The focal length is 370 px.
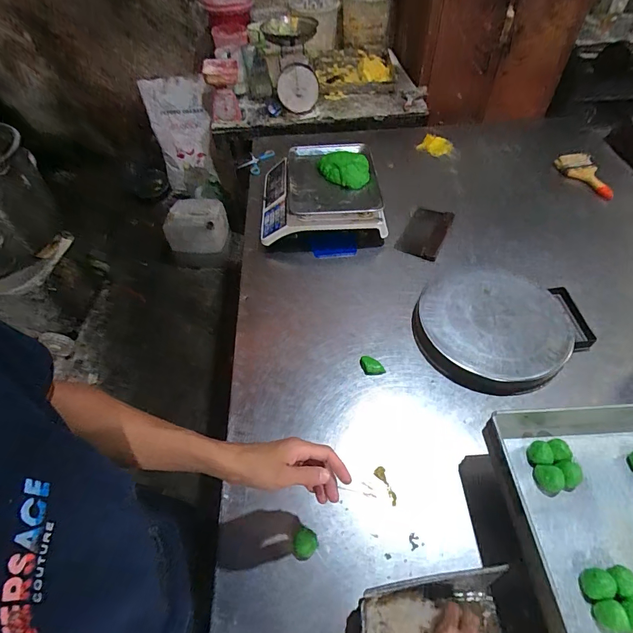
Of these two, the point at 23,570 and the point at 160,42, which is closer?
the point at 23,570

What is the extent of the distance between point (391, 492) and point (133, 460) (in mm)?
410

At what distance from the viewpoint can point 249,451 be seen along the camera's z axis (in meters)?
0.46

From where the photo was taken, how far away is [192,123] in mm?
2286

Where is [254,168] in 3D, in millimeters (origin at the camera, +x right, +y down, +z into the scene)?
(-208, -496, 1243)

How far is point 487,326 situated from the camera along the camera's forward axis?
30.42 inches

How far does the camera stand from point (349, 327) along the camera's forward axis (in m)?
0.84

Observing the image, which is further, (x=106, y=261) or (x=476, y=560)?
(x=106, y=261)

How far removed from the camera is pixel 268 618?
21.03 inches

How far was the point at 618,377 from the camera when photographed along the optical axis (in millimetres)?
724

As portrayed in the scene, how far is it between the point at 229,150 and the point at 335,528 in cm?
163.9

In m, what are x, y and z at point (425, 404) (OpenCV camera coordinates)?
(0.211, 0.171, 0.721)

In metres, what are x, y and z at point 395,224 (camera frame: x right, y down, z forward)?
(0.219, -0.253, 1.023)

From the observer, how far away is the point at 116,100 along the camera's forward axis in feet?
7.62

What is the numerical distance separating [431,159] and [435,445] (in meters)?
0.96

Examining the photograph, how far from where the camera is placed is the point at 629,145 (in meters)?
1.22

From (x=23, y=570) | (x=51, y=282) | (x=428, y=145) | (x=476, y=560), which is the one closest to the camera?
(x=23, y=570)

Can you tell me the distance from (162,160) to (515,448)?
8.285 feet

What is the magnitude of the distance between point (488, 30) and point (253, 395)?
193.7 centimetres

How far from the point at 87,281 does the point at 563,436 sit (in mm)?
2098

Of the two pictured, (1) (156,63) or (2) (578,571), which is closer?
(2) (578,571)

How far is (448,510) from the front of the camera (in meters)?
0.61

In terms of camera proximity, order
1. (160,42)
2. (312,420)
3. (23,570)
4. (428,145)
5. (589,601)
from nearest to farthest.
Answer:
(23,570), (589,601), (312,420), (428,145), (160,42)
